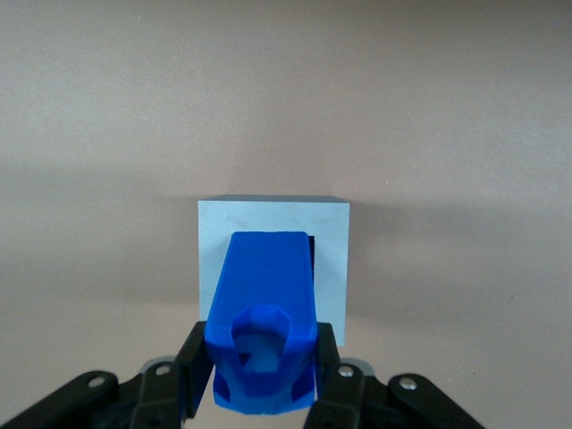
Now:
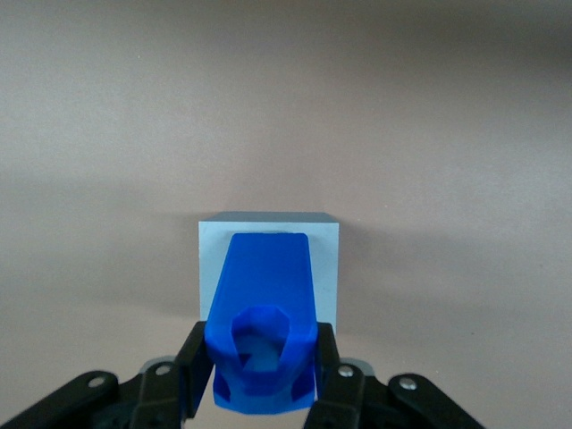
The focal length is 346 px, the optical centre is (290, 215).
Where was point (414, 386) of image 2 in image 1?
on the gripper
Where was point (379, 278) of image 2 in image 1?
[394, 253]
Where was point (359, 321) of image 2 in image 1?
[375, 300]
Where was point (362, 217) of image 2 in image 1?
[372, 189]
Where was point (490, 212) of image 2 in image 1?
[509, 175]
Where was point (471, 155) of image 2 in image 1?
[487, 115]
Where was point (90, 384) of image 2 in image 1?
on the gripper
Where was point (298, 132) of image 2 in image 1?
[299, 101]
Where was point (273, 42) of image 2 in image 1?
out of view
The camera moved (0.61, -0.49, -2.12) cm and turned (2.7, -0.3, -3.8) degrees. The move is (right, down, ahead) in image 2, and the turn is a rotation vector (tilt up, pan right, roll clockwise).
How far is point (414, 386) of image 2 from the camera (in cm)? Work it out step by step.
In image 1: it moves with the camera, so can't triangulate
Depth ≈ 9.7 cm
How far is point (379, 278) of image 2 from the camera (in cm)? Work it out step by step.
In image 1: (394, 253)
Lens distortion: small
Corrected for the turn = (394, 253) rotated by (-2.7, 0.3, 3.8) degrees = (393, 277)
Shift in x = 393 − 379 = 14 px
Pixels from centre = 393 − 290 = 103 px
Depth = (focal length × move right − pixels from centre × move ahead) / shift = (346 × 0.61 − 103 × (-2.12)) / 14 = (211.06 − (-218.36)) / 14 = 429.42 / 14 = 30.7 cm
